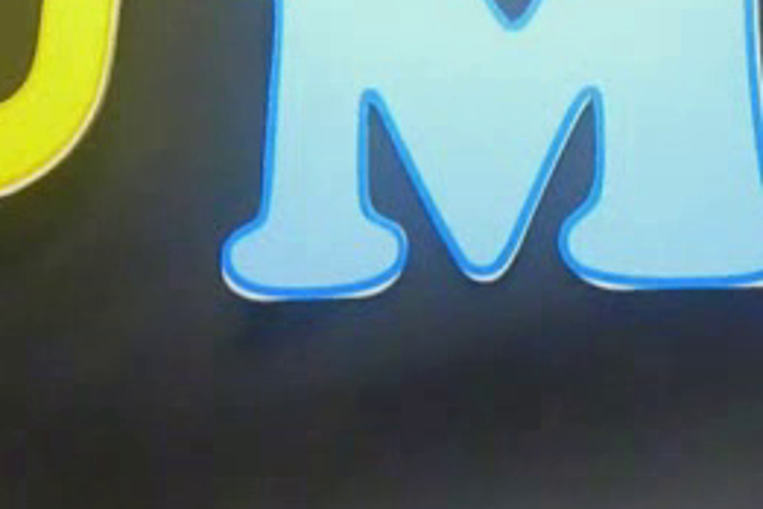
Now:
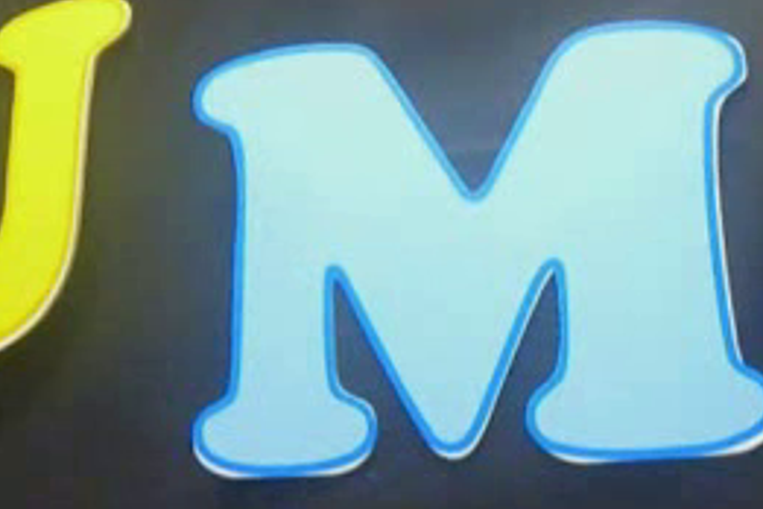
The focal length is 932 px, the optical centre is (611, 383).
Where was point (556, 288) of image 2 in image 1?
[593, 114]
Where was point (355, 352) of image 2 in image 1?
[388, 175]
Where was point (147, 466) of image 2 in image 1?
[172, 294]
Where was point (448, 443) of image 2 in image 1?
[479, 266]
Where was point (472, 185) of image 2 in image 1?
[511, 15]
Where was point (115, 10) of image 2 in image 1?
out of view
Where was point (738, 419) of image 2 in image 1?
out of view
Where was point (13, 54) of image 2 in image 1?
out of view
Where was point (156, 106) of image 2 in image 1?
out of view
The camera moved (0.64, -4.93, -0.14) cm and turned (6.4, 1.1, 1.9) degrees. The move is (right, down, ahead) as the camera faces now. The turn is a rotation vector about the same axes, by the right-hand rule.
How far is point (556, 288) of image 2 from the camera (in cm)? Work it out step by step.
In image 1: (593, 114)
Lens distortion: too large to triangulate
Depth ~ 51.7 cm
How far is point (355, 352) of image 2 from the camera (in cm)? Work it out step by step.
In image 1: (388, 175)
Lens distortion: too large to triangulate
Depth ~ 51.9 cm
